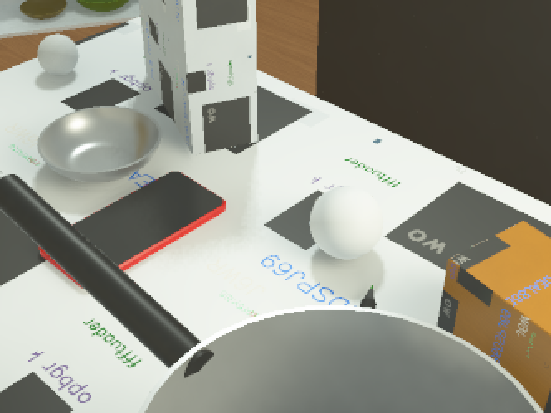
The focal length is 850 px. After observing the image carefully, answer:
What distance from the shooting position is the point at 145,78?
2.957ft

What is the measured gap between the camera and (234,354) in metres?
0.458

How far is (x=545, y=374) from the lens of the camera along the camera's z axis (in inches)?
20.50

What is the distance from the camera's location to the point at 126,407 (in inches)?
21.68

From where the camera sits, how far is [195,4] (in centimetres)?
69.8

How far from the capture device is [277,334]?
46.5 centimetres

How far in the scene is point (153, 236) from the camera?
67.8 centimetres

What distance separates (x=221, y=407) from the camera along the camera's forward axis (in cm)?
47.4

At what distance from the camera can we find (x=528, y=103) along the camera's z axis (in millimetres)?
1104
